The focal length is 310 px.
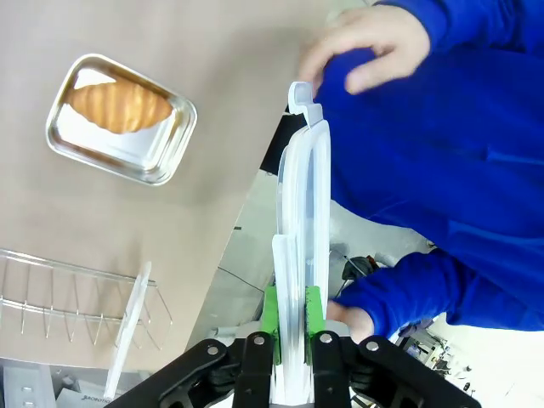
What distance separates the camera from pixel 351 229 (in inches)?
96.27

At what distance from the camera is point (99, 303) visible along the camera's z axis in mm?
448

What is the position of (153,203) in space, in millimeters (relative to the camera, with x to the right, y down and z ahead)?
(-185, -13, 456)

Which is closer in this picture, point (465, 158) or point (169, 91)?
point (465, 158)

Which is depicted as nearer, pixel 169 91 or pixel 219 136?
pixel 169 91

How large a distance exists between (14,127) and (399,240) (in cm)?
327.8

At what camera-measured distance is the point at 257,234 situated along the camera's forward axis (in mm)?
1827

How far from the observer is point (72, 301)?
41.5 cm

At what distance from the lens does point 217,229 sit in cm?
54.7

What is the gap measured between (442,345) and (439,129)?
17.449 feet

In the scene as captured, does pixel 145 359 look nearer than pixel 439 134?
No

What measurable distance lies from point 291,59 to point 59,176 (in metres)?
0.43

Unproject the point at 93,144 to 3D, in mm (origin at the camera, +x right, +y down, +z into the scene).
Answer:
(-245, -94, 368)

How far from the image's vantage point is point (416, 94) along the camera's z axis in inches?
14.33

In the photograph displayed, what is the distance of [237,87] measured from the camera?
473 mm

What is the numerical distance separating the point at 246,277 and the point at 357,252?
3.838 feet

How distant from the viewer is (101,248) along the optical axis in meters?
0.42
